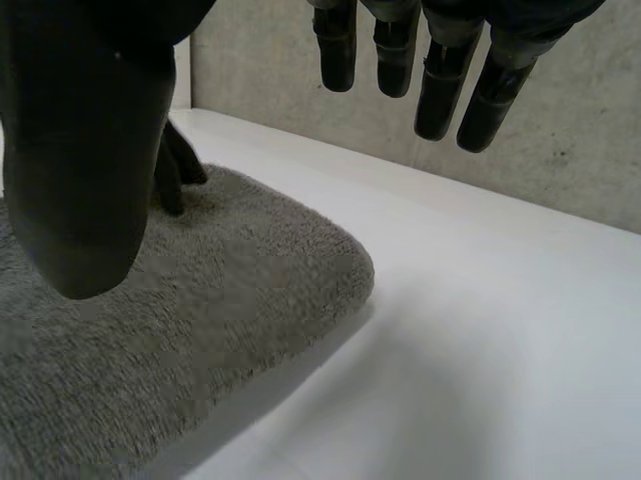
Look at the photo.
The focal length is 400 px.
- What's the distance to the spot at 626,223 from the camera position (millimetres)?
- Approx. 521 mm.
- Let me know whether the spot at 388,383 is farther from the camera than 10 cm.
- Yep.
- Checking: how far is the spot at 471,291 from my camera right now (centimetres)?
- Approx. 37.2 cm.
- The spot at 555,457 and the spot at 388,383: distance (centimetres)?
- Approx. 10.8 cm.
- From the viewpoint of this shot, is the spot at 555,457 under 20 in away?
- Yep.
